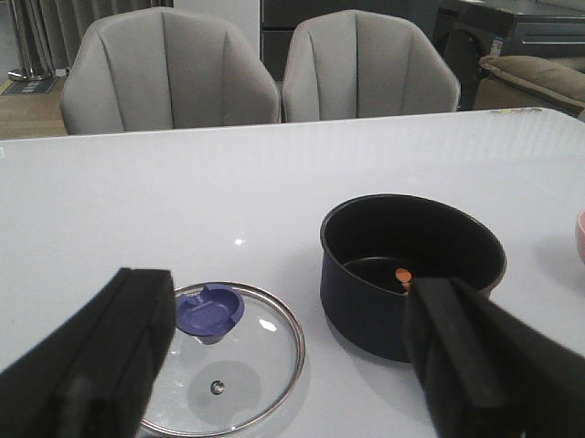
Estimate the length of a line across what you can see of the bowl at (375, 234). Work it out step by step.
Physical span ≈ 17.9 cm
Edges: (329, 319), (460, 211)
Span in pixels = √((460 − 329)² + (319 − 211)²) = 170 px
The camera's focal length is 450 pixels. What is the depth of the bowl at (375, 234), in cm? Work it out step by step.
Distance = focal length × physical span ÷ span in pixels = 450 × 17.9 ÷ 170 = 47.4 cm
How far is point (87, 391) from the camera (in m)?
0.071
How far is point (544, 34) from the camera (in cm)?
185.9
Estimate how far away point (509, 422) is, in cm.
7.5
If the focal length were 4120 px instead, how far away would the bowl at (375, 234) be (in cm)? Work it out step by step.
Distance = focal length × physical span ÷ span in pixels = 4120 × 17.9 ÷ 170 = 433.8 cm
